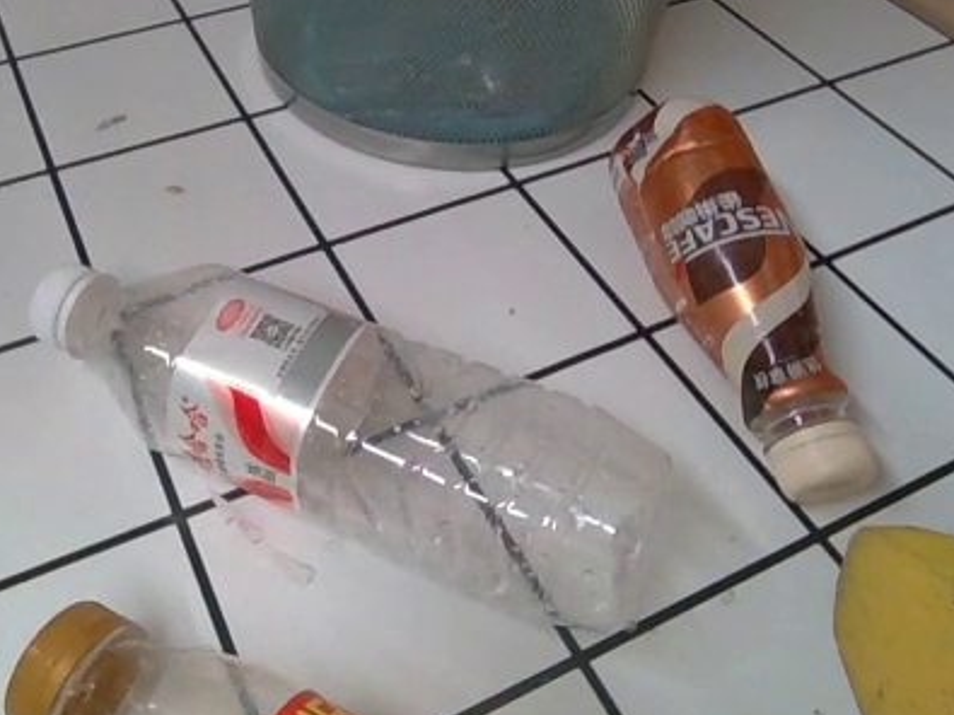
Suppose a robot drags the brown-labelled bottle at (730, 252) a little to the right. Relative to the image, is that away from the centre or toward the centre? away from the centre
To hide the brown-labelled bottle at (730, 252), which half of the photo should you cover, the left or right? right
